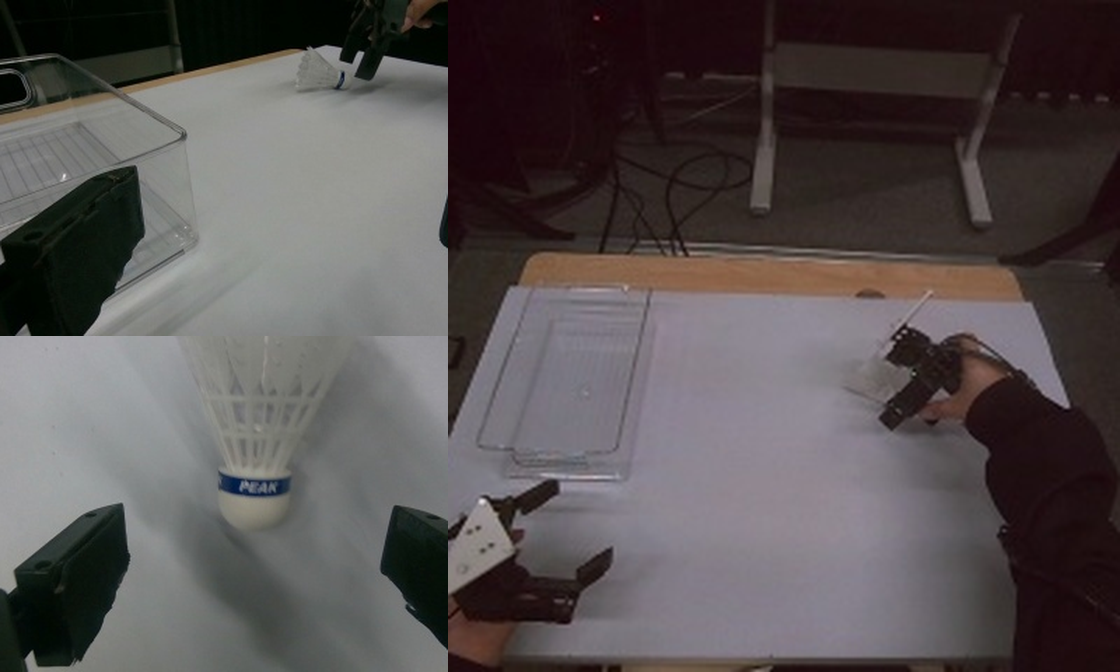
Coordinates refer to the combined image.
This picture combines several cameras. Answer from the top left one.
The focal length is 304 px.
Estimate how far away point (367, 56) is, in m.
0.381
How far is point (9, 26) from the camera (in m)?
1.284
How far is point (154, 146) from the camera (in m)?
0.193
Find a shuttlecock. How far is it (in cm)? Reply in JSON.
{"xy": [319, 72], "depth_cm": 42.1}
